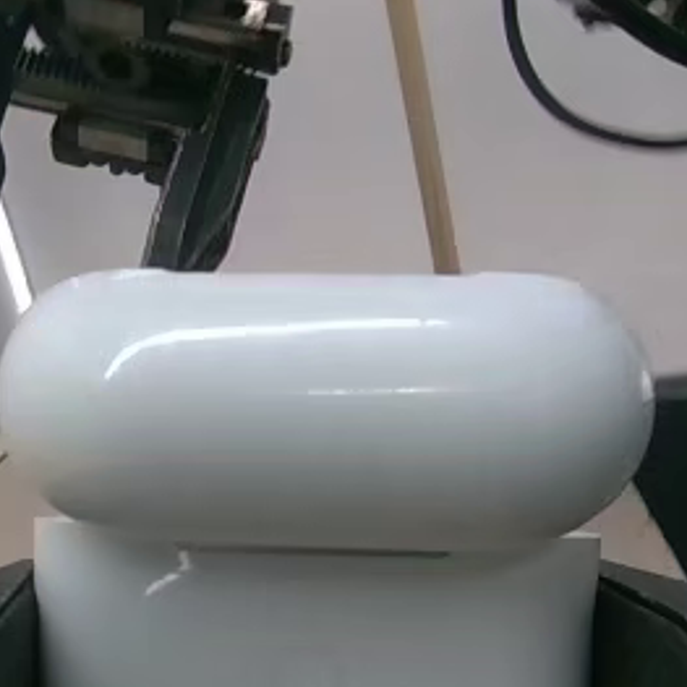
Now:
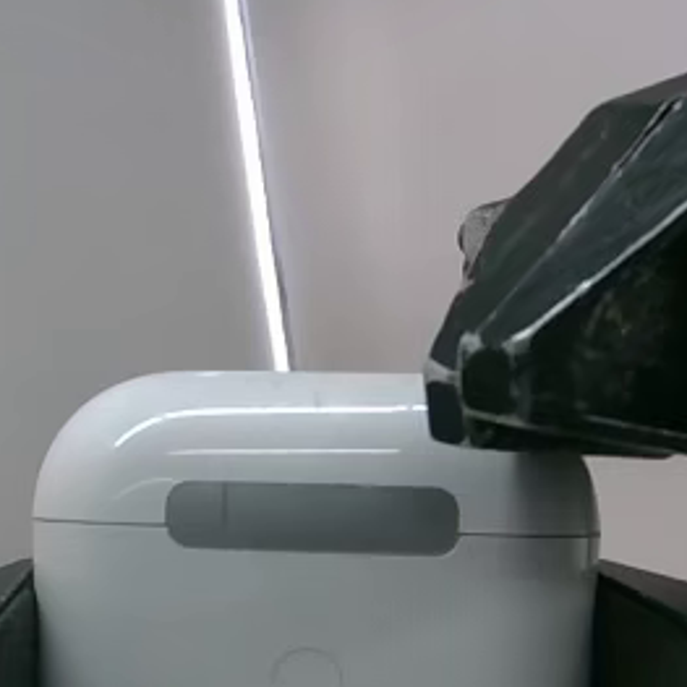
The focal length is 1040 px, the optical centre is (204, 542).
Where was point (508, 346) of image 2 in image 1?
moved
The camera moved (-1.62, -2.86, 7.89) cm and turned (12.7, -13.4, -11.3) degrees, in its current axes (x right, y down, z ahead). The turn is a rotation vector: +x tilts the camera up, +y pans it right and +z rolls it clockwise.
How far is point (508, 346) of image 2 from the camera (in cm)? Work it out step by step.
Match in image 1: it moved, so can't triangulate
Depth ≈ 6.6 cm
